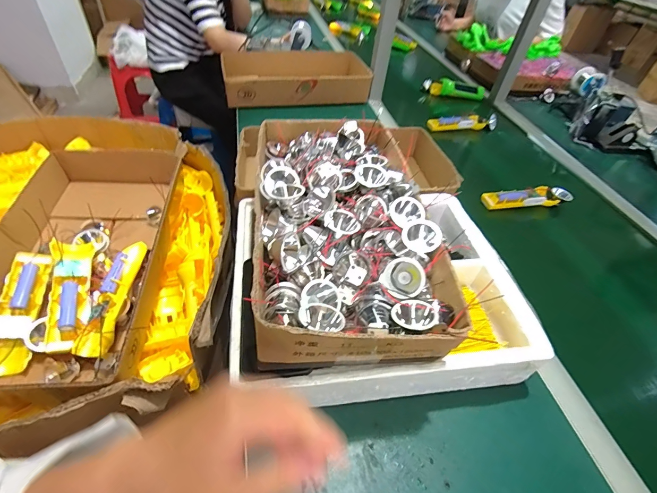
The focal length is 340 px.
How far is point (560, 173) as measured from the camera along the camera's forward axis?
1029 millimetres

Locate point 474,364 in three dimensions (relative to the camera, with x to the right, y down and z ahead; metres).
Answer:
(0.169, 0.137, 0.389)

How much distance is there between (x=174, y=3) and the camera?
3.852 feet

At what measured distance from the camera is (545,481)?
38.1 centimetres

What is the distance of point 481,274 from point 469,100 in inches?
33.33

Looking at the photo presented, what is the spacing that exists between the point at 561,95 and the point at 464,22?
816 millimetres

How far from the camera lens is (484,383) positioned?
437mm

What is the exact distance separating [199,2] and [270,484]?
4.698ft

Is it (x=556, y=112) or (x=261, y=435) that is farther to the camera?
(x=556, y=112)

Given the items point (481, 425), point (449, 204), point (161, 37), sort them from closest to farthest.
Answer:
1. point (481, 425)
2. point (449, 204)
3. point (161, 37)

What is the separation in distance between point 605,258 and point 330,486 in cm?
114.9

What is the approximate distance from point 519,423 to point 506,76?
3.351 ft

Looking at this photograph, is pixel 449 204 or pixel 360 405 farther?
pixel 449 204

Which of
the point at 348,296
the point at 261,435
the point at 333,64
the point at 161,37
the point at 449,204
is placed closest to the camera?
the point at 261,435

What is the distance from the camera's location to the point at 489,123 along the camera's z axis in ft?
3.178

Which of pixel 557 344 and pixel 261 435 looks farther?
pixel 557 344

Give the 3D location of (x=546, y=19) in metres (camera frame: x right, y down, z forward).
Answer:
(0.925, -0.962, 1.428)

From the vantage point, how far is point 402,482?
369 millimetres

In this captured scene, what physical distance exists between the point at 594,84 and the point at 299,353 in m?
1.206

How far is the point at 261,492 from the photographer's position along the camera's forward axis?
0.191m

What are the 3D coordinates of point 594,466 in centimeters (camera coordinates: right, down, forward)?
(31.4, 25.9, 39.6)

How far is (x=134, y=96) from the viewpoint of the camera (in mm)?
1867

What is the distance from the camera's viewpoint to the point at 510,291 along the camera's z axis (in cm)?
46.7
